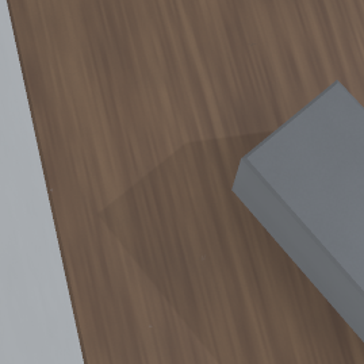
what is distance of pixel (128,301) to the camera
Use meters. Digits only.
0.296

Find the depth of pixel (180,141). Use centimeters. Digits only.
31.1

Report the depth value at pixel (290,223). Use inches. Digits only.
9.9

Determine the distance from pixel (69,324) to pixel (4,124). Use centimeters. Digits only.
23.7

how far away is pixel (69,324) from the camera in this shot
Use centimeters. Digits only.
73.7

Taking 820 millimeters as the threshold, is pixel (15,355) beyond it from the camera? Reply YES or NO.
NO

